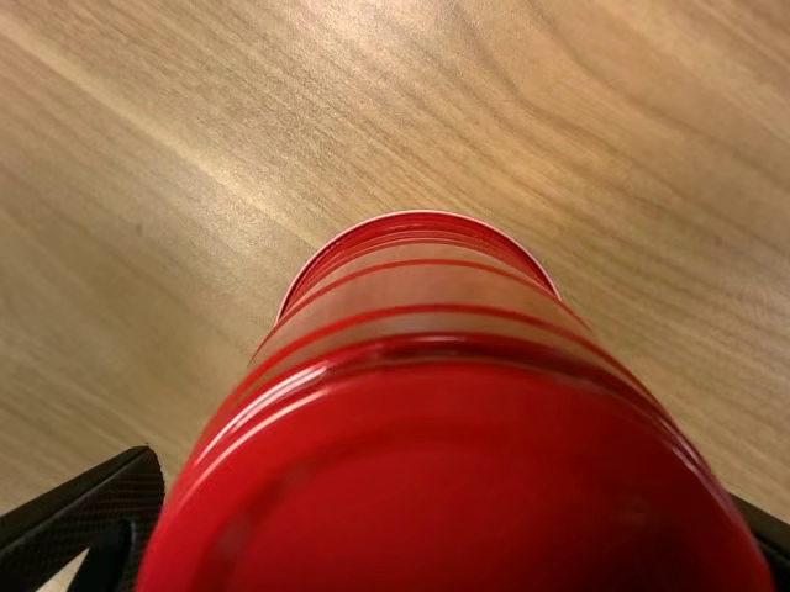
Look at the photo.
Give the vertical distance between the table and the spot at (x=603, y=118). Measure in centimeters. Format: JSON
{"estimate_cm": 0.0}
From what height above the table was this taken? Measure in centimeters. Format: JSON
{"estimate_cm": 15.3}
